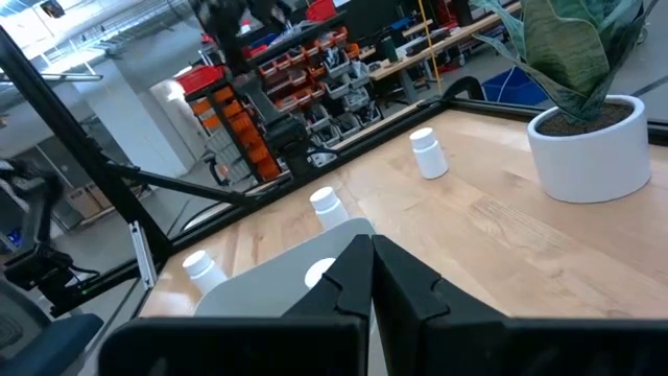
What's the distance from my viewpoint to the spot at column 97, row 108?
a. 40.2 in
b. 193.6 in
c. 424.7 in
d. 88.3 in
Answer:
b. 193.6 in
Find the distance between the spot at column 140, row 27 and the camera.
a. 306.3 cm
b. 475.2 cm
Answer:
b. 475.2 cm
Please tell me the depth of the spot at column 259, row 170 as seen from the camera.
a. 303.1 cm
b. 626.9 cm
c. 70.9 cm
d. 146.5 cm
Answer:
a. 303.1 cm
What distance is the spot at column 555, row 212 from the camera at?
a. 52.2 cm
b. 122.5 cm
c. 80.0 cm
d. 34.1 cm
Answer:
d. 34.1 cm
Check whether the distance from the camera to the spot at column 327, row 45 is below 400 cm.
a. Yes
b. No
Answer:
a. Yes
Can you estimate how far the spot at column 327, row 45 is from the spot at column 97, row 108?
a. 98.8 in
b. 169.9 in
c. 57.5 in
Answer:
b. 169.9 in
